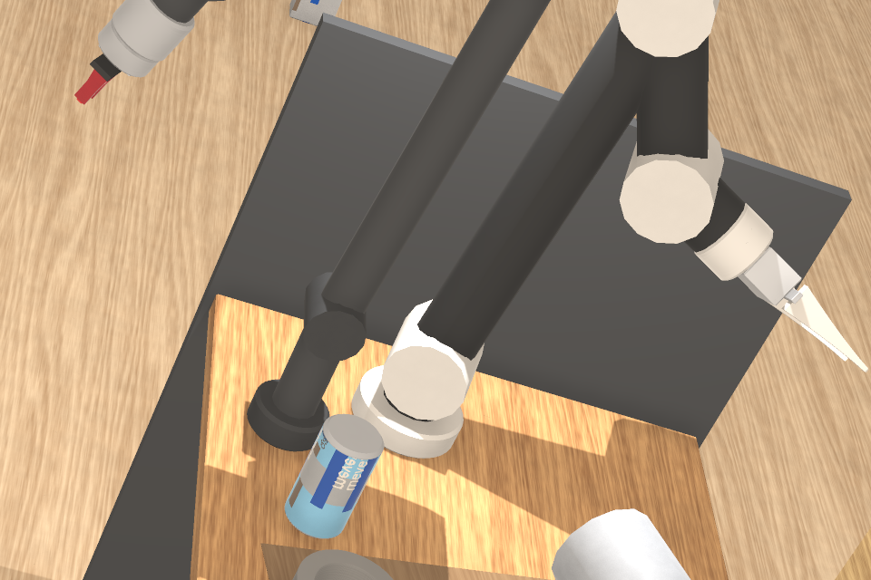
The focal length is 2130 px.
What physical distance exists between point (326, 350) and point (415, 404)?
0.527ft

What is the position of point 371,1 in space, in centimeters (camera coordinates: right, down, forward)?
(-15.6, -70.4, 519.1)

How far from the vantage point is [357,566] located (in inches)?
82.97

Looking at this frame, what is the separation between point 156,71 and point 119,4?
255 millimetres

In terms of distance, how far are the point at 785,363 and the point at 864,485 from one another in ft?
1.22

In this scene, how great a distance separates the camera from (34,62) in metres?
4.36

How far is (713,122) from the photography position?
5409mm

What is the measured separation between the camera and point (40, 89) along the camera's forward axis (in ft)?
14.08

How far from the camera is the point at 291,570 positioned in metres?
2.14

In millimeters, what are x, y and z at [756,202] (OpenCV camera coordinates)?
(365, -100, 2425)

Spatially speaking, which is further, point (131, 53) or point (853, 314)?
point (853, 314)

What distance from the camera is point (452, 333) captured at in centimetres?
229.5

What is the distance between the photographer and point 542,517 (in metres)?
2.37

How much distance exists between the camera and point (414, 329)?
233.3 cm

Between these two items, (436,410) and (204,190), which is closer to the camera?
(436,410)

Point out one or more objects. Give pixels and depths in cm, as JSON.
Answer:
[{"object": "can", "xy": [334, 476], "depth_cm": 214.2}]

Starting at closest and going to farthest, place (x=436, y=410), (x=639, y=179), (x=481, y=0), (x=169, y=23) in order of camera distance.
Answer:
(x=169, y=23) < (x=639, y=179) < (x=436, y=410) < (x=481, y=0)

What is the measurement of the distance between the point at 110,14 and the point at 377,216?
263.0 cm
